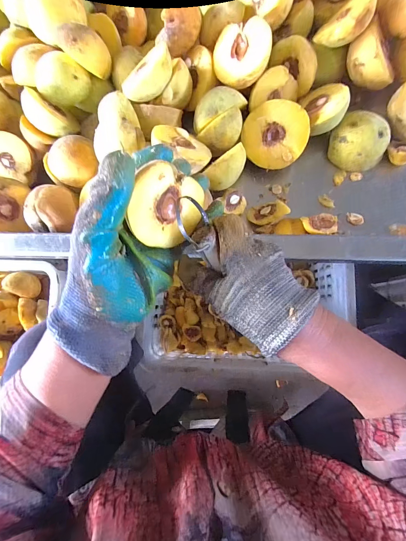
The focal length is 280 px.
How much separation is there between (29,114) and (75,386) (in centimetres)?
31.4

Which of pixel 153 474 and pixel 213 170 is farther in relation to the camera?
pixel 213 170

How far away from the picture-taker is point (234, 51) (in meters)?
0.309

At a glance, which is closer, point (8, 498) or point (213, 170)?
point (8, 498)

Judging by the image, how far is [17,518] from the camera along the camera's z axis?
0.634 ft

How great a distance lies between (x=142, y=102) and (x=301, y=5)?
215 millimetres

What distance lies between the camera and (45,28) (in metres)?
0.334

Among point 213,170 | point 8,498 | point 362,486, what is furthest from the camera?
point 213,170

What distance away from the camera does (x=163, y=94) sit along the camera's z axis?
32.0 centimetres

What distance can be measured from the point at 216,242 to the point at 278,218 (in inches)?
5.69

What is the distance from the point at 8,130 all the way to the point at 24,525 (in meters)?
0.404

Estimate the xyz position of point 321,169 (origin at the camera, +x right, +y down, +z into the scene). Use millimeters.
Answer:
(150, -129, 358)

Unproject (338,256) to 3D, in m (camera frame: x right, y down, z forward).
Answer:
(0.140, -0.015, 0.290)

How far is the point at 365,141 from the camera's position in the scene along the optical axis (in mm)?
317

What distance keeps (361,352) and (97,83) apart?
405 millimetres

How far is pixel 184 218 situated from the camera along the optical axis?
23.6cm

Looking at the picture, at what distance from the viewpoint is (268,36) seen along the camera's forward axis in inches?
11.48

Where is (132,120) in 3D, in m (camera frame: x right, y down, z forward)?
(-0.080, -0.170, 0.318)

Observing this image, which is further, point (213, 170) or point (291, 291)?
point (213, 170)

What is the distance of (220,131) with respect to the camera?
1.024 feet

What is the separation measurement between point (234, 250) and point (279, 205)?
0.158m

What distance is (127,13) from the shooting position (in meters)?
0.358

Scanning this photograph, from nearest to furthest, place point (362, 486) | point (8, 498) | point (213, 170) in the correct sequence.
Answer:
1. point (8, 498)
2. point (362, 486)
3. point (213, 170)
